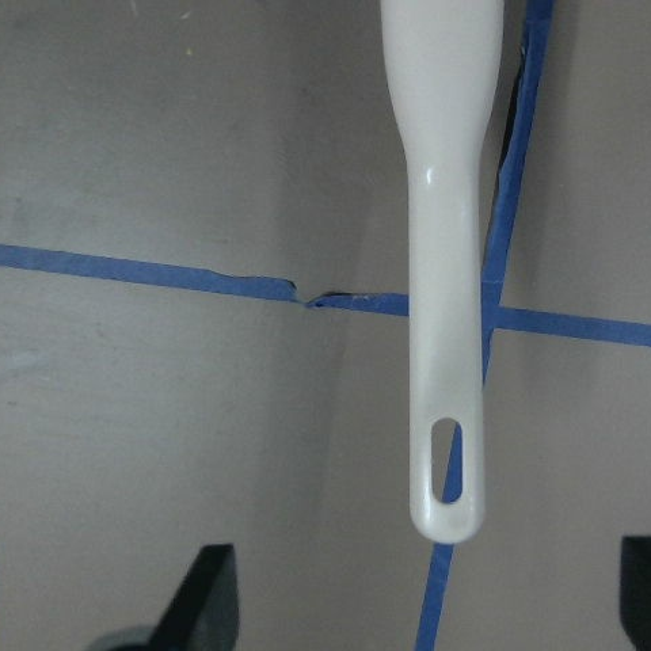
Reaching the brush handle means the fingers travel 8 mm to the right, 141 mm up and 48 mm forward.
